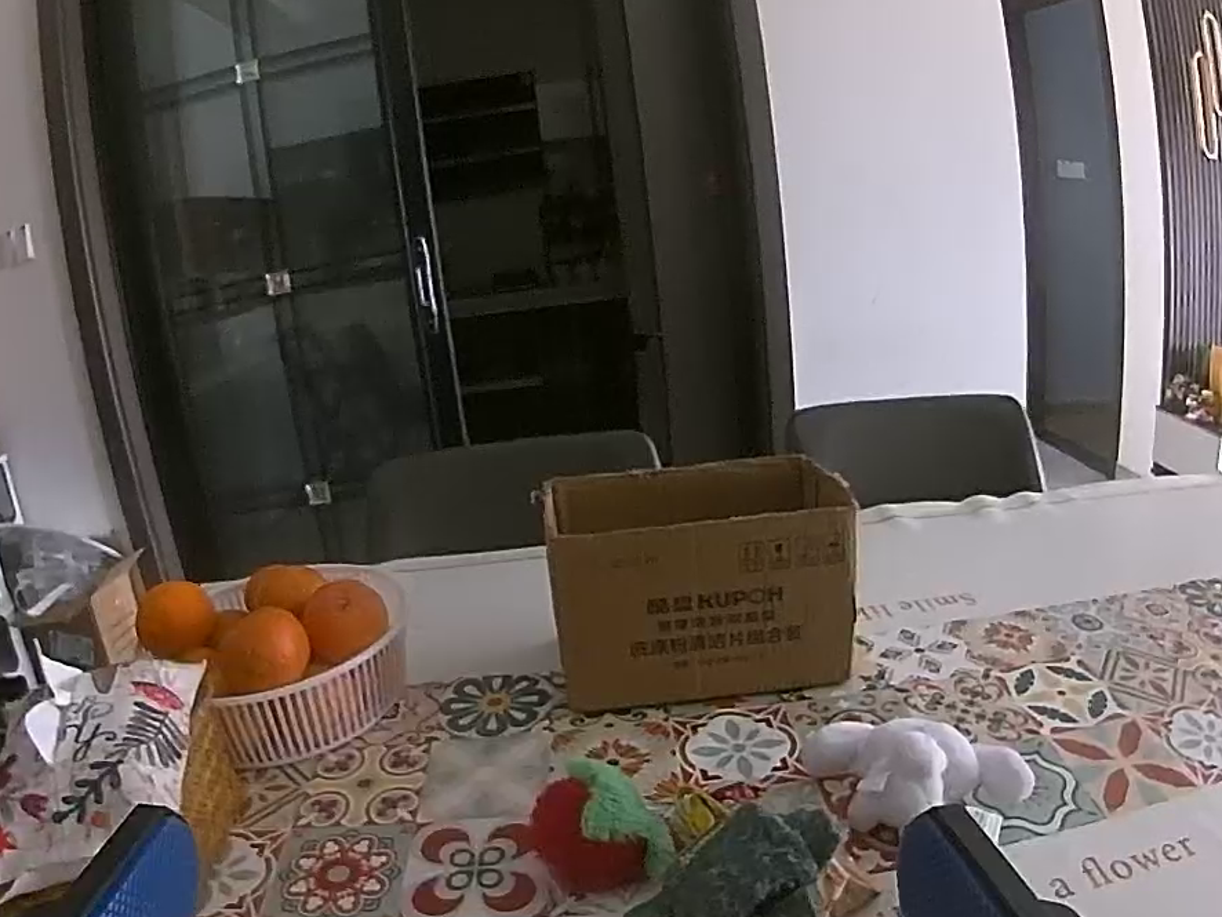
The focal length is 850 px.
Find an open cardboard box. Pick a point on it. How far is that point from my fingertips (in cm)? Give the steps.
Where the fingertips would meet: pixel (545, 791), depth ≈ 13.1 cm
Open cardboard box: pixel (704, 586), depth ≈ 61.4 cm
Forward = object depth − fingertip depth = 61.4 − 13.1 = 48.3 cm
Right of the fingertips ≈ 11.5 cm
Down from the fingertips ≈ -2.3 cm
Total distance = √(forward² + right² + down²) = √(48.3² + 11.5² + (-2.3)²) = 49.7 cm
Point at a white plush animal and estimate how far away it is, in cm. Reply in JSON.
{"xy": [901, 770], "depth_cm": 46.4}
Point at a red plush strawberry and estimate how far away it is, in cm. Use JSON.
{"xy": [588, 834], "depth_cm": 45.5}
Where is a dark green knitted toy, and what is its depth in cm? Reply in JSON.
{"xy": [733, 895], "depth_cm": 40.1}
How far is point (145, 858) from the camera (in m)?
0.097
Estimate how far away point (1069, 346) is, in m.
3.217
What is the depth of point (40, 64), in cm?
142.4
